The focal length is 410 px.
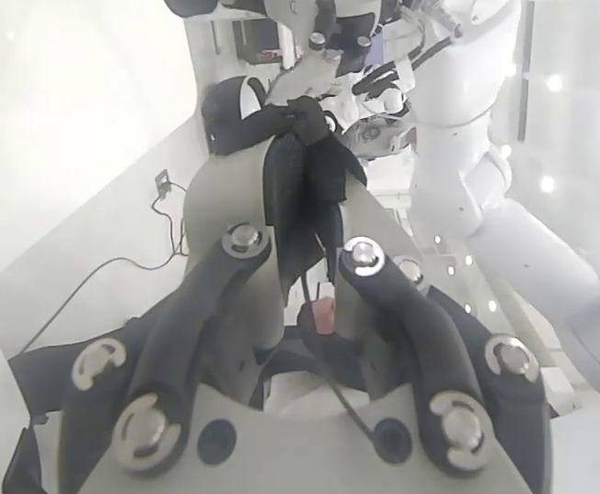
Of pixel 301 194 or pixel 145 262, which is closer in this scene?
pixel 301 194

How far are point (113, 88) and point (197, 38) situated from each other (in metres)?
2.238

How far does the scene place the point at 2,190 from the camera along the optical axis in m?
0.293

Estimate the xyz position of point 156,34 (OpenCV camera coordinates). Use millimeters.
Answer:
(-190, -280, 494)

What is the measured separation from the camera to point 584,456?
35.3cm

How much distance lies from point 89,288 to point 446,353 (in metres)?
1.574

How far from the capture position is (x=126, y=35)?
16.91 inches

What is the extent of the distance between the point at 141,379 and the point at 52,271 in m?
1.415

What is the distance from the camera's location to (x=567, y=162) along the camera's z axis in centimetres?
517.1

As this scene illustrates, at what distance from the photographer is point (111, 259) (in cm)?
158.7

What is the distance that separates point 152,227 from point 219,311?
75.01 inches

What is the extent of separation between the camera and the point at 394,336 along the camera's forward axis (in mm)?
85

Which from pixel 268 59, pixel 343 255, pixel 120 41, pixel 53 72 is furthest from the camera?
pixel 268 59

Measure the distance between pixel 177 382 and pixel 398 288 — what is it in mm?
44

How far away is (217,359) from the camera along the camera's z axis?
0.086 meters

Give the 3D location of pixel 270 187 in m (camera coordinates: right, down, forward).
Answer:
(-0.008, -0.017, 0.108)

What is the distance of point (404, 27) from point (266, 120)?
20.7 centimetres

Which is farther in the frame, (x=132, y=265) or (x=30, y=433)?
(x=132, y=265)

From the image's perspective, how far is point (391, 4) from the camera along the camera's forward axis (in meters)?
0.242

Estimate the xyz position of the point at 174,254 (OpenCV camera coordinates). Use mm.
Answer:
(-606, 11, 2075)

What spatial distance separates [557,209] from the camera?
18.122 feet

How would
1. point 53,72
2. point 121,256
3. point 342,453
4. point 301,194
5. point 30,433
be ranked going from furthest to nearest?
point 121,256
point 30,433
point 53,72
point 301,194
point 342,453

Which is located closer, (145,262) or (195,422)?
(195,422)
